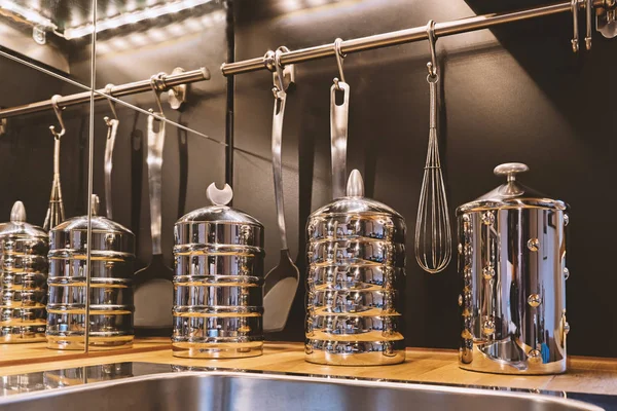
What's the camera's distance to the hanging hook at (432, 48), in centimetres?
Approximately 118.0 centimetres

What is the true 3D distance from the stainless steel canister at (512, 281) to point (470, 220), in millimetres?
Approximately 75 millimetres

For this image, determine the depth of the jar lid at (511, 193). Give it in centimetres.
Approximately 99.7 centimetres

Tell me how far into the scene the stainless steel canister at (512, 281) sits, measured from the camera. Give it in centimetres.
Approximately 98.6 centimetres

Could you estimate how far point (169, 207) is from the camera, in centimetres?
Approximately 130.7 centimetres

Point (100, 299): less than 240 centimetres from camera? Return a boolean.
True

